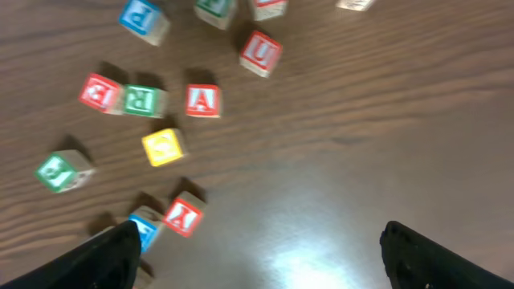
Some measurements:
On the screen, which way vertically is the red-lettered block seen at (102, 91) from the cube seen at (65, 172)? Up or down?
Up.
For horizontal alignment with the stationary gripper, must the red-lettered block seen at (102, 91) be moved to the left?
Nope.
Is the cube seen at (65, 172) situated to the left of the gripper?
Yep.
